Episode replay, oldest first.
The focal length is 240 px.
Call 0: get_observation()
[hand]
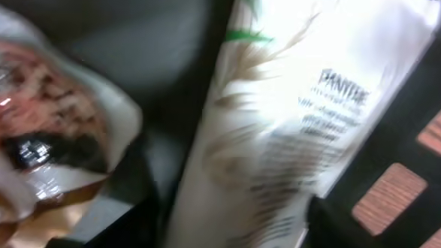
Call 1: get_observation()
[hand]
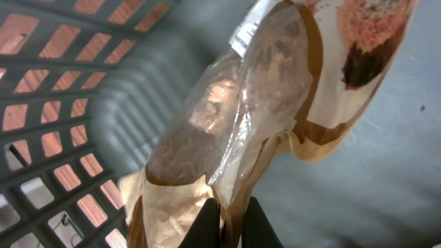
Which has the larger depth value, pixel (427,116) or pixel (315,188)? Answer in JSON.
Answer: {"result": "pixel (315,188)"}
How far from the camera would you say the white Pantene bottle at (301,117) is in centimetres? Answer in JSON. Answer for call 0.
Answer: {"result_cm": 7.4}
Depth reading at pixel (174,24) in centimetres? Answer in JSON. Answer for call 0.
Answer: {"result_cm": 7.5}
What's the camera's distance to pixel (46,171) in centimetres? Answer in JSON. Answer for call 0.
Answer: {"result_cm": 7.4}
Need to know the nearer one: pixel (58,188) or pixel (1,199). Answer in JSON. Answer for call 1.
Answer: {"result": "pixel (1,199)"}
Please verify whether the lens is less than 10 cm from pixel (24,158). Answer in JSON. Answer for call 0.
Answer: {"result": true}
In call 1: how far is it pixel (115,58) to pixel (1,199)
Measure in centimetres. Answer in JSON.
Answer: {"result_cm": 11.7}
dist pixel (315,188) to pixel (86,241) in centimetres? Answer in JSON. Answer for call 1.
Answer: {"result_cm": 17.4}
